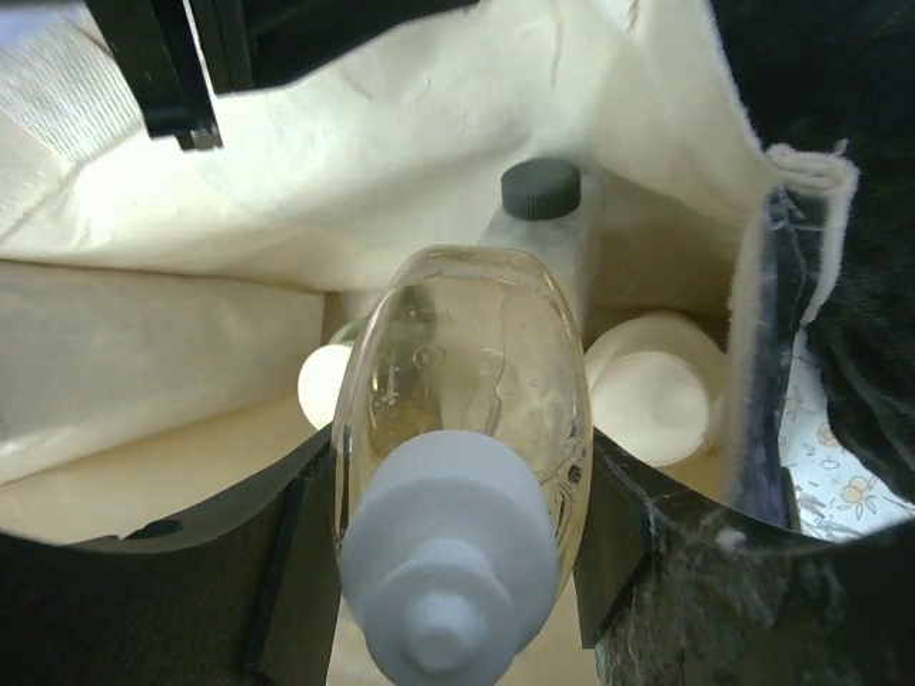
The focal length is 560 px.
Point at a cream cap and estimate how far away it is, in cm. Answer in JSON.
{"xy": [651, 385], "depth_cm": 21.5}
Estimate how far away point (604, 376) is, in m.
0.222
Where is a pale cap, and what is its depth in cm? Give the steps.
Position in the image: (325, 385)
Endpoints: (309, 422), (330, 343)
Apparent size = √((330 - 309)² + (422 - 343)²) = 82 px
Actual size ≈ 4.1 cm
Depth = focal length · actual size / apparent size = 560 · 4.1 / 82 = 28.0 cm
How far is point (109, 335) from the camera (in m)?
0.245
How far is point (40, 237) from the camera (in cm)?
19.9
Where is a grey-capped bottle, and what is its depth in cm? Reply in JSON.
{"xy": [541, 215], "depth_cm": 23.2}
